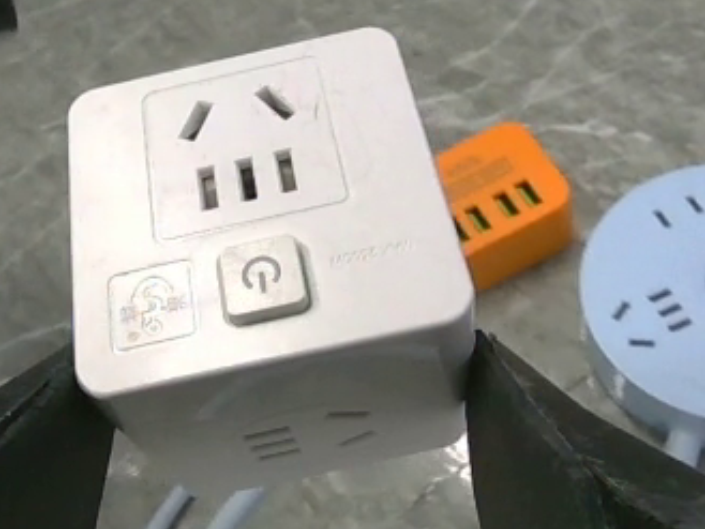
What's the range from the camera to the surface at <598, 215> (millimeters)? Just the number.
350
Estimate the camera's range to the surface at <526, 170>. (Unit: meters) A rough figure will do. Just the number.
0.33
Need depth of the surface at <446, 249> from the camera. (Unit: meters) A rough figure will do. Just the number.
0.12
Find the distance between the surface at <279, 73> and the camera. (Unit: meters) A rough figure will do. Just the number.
0.14
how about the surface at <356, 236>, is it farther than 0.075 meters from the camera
yes
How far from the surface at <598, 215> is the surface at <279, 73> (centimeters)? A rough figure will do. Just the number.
24
